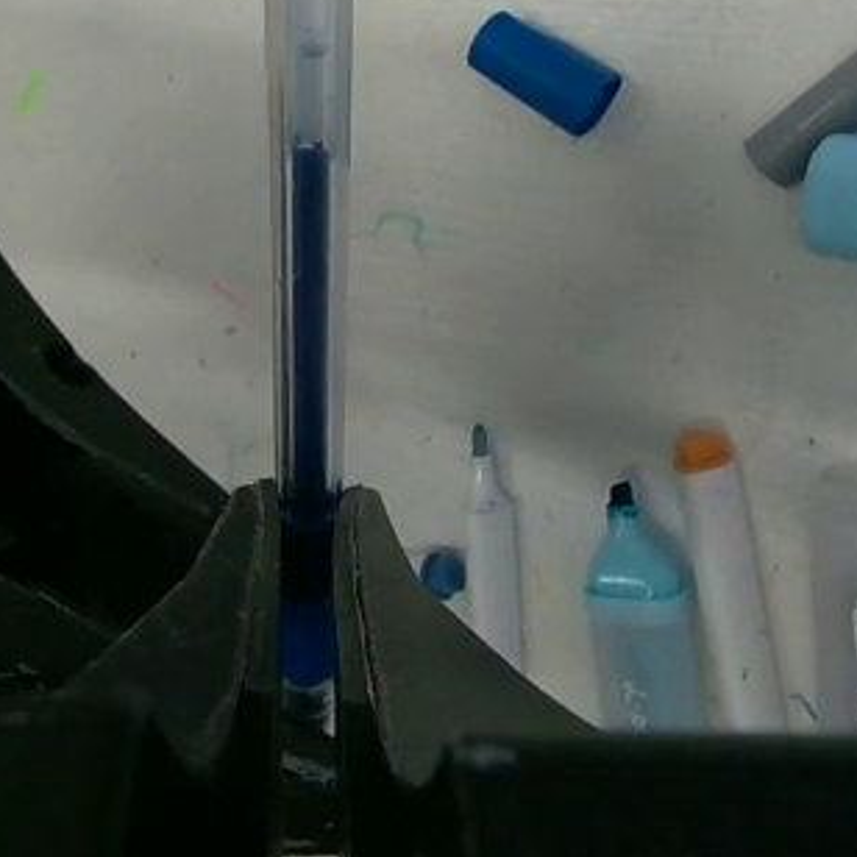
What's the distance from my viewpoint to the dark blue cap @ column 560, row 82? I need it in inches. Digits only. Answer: 9.2
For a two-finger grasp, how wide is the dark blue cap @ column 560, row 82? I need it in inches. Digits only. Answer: 0.6
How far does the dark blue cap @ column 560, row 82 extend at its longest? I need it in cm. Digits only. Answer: 3.3
